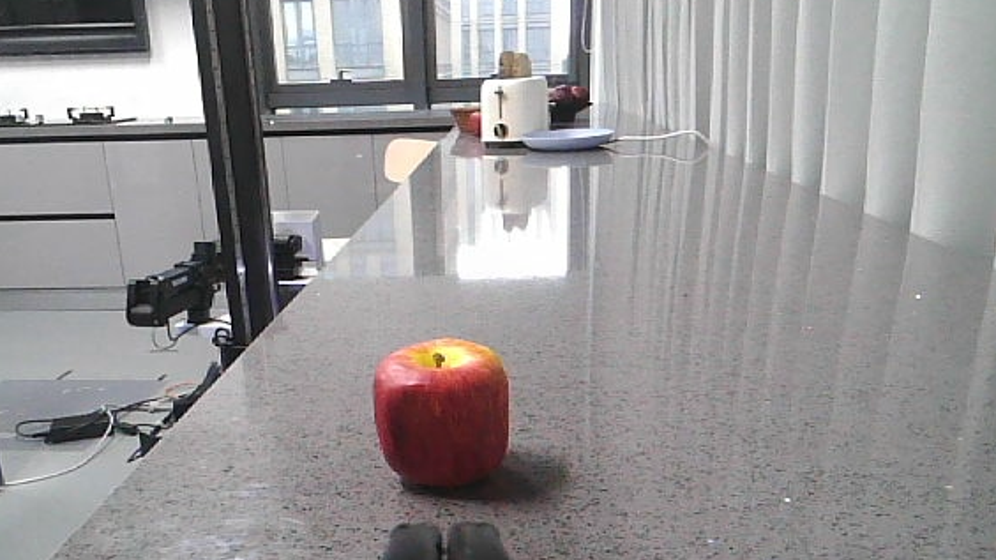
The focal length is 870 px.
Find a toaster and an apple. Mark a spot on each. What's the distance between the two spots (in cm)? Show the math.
Toaster: pixel (516, 106), depth: about 216.5 cm
Apple: pixel (440, 412), depth: about 40.6 cm
Offset in the image plane: about 69.0 cm
Depth offset = 216.5 - 40.6 = 175.9 cm
Total distance = sqrt(offset in the image plane^2 + depth offset^2) = sqrt(69.0^2 + 175.9^2) = 188.9 cm
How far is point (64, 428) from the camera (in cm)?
270.8
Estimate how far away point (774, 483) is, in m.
0.430
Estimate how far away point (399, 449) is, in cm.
41.9
